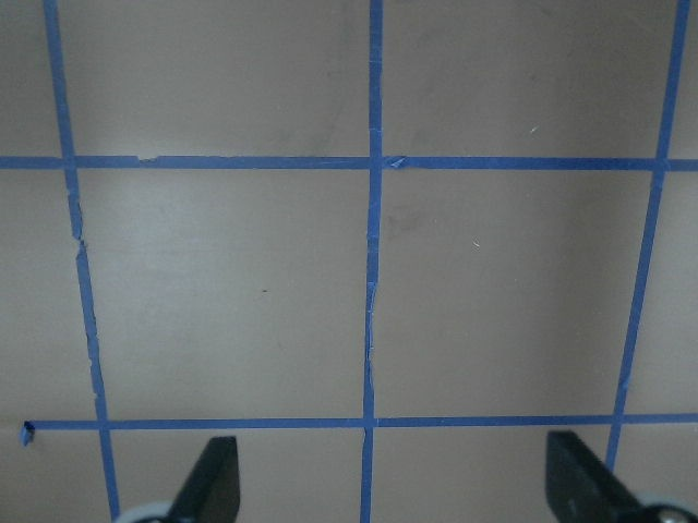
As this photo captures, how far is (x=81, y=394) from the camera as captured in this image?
1.474 ft

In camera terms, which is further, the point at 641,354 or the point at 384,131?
the point at 641,354

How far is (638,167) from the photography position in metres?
0.41

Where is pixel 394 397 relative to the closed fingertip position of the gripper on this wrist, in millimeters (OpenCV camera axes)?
(28, 64, 300)

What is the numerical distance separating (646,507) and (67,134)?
16.97 inches

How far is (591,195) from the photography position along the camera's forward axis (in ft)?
1.38

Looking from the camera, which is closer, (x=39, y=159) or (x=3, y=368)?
(x=39, y=159)

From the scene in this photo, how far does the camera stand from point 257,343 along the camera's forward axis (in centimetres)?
44.3

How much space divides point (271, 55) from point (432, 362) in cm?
28.9

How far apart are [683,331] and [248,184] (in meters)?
0.41

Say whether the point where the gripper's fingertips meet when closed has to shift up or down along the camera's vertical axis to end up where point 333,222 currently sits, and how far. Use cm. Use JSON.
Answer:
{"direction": "up", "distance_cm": 9.2}

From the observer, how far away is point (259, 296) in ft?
1.42

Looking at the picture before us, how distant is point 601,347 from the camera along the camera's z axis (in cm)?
45.5

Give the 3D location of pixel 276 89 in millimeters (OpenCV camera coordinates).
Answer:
(-57, -134, 390)

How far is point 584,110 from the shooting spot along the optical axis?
1.319ft

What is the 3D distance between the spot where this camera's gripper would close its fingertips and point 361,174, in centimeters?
28.0

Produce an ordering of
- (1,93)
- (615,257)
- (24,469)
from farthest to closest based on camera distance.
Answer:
(24,469)
(615,257)
(1,93)

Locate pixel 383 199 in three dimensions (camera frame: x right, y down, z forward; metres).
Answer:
(0.027, -0.052, 0.415)

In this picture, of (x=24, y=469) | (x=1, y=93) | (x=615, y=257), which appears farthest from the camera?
(x=24, y=469)

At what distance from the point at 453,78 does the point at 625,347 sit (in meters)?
0.28

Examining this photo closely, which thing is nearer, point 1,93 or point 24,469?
point 1,93

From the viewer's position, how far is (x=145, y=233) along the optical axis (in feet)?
1.36

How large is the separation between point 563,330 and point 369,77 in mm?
274

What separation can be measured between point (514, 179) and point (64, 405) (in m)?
0.44

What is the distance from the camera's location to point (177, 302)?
43.1 cm

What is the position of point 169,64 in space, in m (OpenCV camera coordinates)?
(-0.137, -0.151, 0.383)

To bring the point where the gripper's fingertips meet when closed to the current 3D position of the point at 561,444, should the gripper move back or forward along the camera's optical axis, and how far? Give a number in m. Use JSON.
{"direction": "back", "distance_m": 0.025}
